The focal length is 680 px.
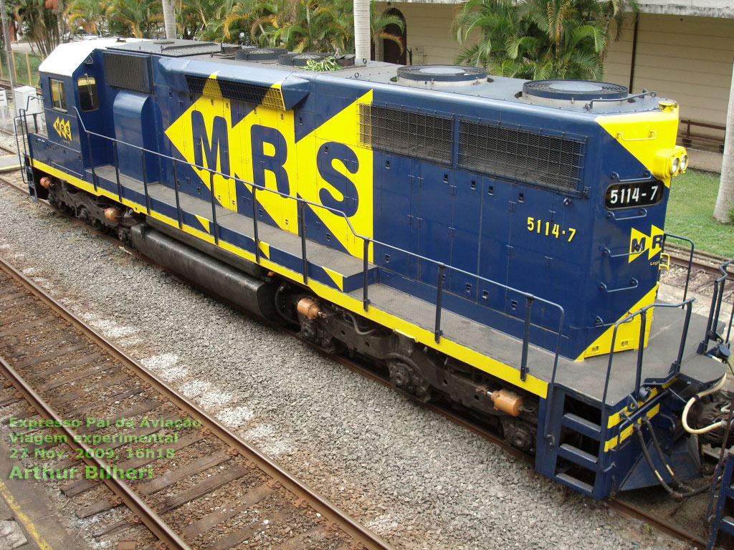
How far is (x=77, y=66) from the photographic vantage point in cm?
1165

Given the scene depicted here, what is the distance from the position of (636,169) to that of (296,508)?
13.8 feet

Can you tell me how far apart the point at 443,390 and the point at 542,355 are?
1.19 meters

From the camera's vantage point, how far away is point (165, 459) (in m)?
6.84

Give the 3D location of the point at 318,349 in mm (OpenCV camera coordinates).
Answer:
(-625, 959, 8773)

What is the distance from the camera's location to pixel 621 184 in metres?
5.71

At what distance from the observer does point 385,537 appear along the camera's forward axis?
18.8 ft

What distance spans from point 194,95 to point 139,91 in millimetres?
1586

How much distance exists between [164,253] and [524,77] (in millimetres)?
7643

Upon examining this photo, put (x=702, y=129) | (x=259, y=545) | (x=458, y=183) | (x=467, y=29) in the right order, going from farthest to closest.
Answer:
(x=702, y=129)
(x=467, y=29)
(x=458, y=183)
(x=259, y=545)

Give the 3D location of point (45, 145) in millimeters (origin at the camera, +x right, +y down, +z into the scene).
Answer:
(-6210, -2499, 13117)

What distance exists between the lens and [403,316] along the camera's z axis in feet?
23.1

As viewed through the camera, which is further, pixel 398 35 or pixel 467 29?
pixel 398 35

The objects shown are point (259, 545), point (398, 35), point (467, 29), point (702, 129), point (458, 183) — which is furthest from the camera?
point (398, 35)

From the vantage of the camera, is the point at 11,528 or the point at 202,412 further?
the point at 202,412

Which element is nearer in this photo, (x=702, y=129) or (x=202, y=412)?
(x=202, y=412)

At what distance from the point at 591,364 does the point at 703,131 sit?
14.8 m

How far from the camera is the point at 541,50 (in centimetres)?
1335

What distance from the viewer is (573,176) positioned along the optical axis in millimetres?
5824

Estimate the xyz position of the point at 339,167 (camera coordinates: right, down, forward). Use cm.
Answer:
(-33, -129, 820)

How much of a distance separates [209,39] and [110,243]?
10479 millimetres

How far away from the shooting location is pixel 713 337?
644cm

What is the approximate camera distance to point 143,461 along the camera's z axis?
6.82 meters
